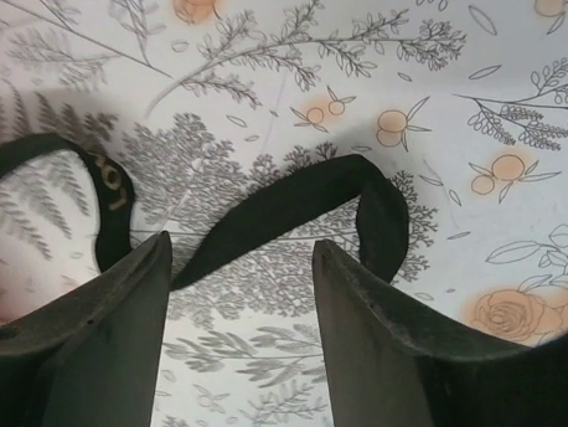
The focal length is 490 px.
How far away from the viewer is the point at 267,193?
21.1cm

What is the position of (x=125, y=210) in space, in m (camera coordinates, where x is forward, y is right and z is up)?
(0.224, -0.074, 0.001)

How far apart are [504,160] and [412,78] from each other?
4.8 cm

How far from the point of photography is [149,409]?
11.8cm

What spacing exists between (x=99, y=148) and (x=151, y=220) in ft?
0.14

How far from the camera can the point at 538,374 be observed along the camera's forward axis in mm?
43

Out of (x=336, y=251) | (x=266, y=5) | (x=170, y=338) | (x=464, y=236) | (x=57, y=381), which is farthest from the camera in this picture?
(x=170, y=338)

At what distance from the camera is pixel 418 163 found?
200 mm

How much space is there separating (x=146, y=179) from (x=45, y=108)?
0.06 metres

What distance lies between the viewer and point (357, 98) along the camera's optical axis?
19.3cm

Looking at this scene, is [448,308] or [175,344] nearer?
[448,308]

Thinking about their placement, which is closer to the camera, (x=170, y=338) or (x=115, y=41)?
(x=115, y=41)

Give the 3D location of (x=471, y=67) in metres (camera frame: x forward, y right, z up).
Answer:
(0.183, 0.069, 0.054)

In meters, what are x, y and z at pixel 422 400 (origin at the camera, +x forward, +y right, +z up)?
(0.061, 0.016, -0.022)

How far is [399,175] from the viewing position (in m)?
0.20

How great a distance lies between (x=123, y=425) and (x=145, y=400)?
2.1 cm

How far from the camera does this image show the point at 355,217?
0.21 metres

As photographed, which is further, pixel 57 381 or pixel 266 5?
pixel 266 5

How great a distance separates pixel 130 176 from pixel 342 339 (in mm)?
148

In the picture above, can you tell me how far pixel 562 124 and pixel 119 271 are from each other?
0.17 metres

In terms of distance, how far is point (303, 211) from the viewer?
211mm

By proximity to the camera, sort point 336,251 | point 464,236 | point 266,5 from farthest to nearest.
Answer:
point 464,236 > point 266,5 > point 336,251

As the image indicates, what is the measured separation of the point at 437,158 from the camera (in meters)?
0.20
